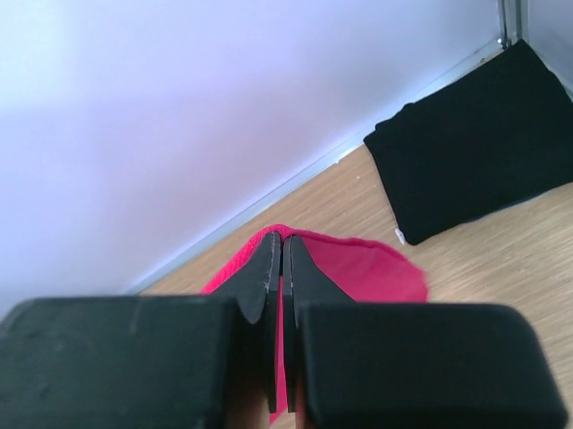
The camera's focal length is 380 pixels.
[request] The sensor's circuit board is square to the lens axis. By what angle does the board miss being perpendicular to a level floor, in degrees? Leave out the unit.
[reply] 54
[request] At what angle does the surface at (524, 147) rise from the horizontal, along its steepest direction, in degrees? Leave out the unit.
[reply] 13
